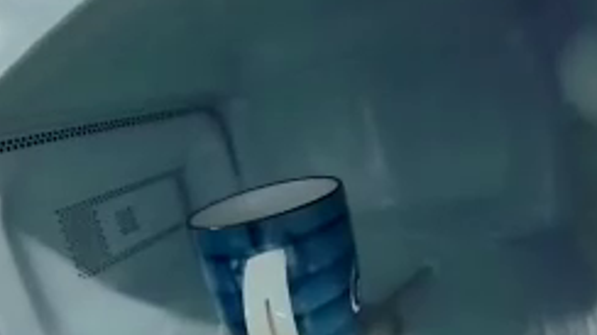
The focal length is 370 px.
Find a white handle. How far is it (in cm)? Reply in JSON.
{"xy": [267, 294], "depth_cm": 13.5}
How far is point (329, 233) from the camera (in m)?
0.148
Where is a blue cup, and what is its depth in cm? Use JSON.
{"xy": [277, 248], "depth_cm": 14.0}
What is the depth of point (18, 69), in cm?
10.3
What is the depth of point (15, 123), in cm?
19.2
